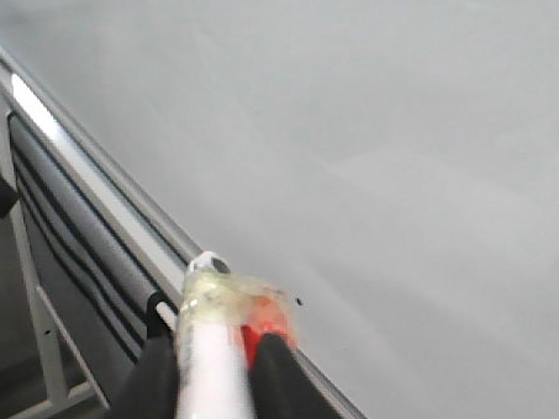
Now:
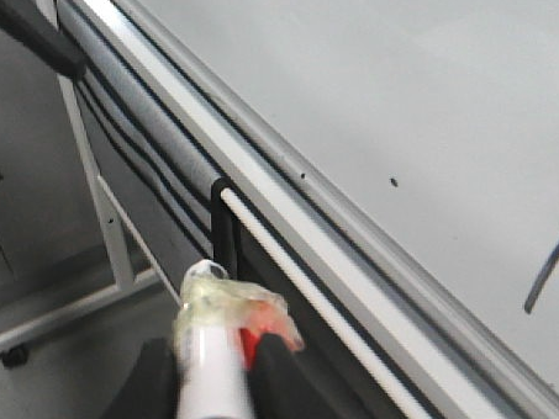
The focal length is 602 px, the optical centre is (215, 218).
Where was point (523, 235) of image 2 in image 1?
[400, 345]
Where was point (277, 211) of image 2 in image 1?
hidden
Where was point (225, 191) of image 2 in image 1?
[160, 305]
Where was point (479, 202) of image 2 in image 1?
[366, 316]
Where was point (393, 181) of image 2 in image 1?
[298, 301]
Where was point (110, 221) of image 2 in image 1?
[46, 332]
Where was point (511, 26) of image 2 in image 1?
[375, 179]
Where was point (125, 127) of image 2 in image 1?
[67, 242]
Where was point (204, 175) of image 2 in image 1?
[141, 289]
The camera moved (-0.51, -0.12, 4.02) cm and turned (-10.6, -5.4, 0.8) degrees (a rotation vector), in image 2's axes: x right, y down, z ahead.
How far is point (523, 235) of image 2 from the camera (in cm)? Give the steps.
In image 1: (400, 345)
Lens distortion: small
With the camera's turn undone = (400, 345) rotated by (10.6, 5.4, -0.8) degrees = (461, 231)
Parallax in x = 461 - 523 = -62 px
Pixels from centre = 461 - 215 = 246 px
Depth = (focal length · move right - pixels from centre · move ahead) / parallax = (602 · (-0.51) - 246 · 4.02) / (-62) = (-307.02 - 988.92) / (-62) = -1295.94 / (-62) = 20.9 cm
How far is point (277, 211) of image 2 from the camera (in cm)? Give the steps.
In image 1: hidden, so can't triangulate
Depth ≈ 38.4 cm
